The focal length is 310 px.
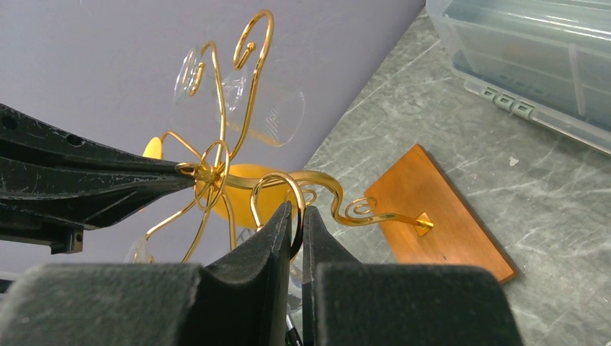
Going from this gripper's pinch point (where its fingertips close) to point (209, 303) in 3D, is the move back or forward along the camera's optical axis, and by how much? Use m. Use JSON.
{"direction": "back", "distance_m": 0.113}

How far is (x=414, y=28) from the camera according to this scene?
58.7 centimetres

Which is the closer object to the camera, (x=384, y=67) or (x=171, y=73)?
(x=171, y=73)

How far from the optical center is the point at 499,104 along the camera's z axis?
0.317 metres

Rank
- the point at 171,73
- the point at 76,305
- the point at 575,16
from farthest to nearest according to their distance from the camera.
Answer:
the point at 171,73
the point at 575,16
the point at 76,305

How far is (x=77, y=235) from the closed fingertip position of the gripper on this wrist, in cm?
18.1

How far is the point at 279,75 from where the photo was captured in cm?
57.8

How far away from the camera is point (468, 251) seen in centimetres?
37.6

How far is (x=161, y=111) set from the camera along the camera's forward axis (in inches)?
21.03

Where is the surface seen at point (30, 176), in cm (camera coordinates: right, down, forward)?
(-15.9, 0.3, 17.5)

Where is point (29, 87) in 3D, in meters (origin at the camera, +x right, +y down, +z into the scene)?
(-0.403, -0.120, 0.442)

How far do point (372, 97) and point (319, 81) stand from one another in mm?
108

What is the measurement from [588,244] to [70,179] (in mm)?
456

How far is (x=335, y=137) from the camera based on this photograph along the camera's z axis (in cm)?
64.7

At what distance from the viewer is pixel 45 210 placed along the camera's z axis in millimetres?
192

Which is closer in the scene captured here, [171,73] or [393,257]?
[393,257]

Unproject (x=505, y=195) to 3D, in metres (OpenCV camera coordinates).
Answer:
(0.242, 0.030, 0.386)

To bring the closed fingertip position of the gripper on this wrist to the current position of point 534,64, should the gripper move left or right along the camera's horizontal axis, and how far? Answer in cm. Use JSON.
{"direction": "right", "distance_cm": 18.3}

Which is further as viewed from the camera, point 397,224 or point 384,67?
point 384,67

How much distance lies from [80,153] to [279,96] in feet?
1.411

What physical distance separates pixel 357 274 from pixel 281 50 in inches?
22.49

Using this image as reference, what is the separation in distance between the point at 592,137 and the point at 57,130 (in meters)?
0.398

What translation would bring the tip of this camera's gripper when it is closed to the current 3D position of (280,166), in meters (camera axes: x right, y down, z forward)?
(-0.061, -0.029, 0.539)

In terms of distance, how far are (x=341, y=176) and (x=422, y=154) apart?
0.579 feet

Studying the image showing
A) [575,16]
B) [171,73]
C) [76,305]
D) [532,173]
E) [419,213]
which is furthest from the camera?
[171,73]

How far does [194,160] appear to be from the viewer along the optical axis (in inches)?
23.91

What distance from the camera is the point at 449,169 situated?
0.450 meters
